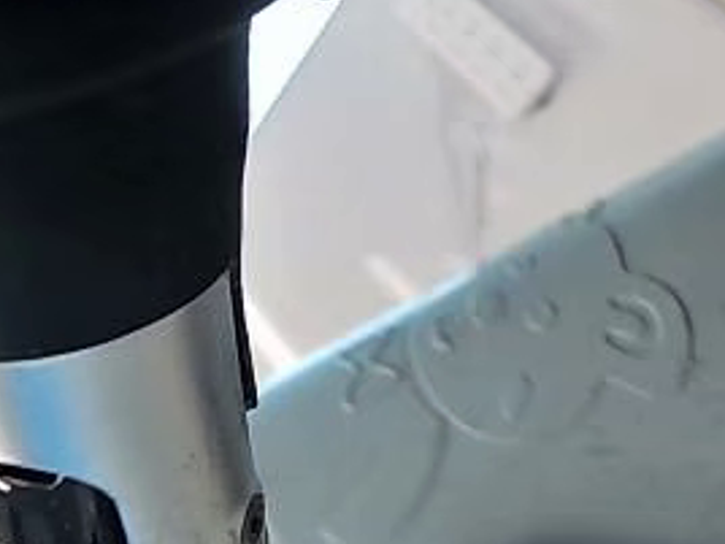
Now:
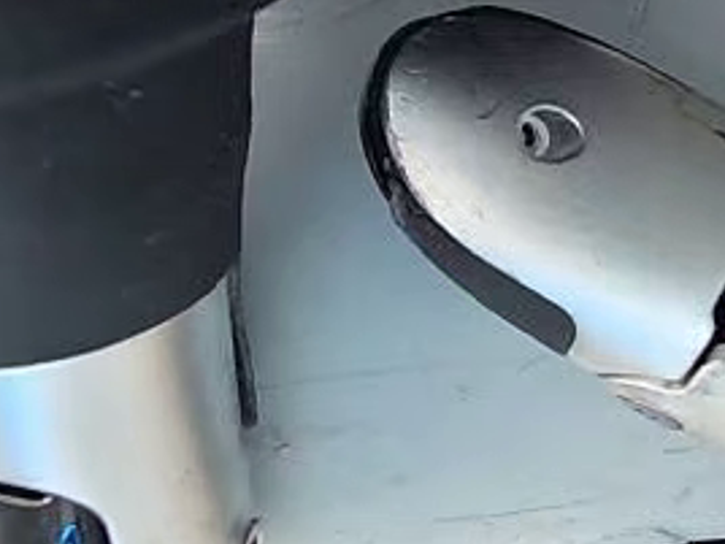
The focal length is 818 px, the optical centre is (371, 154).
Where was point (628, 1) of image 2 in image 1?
out of view
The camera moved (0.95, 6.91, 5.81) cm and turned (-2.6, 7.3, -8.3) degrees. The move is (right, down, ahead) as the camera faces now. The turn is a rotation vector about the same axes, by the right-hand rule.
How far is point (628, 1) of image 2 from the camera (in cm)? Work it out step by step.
In image 1: out of view, so can't triangulate
Depth ≈ 8.4 cm
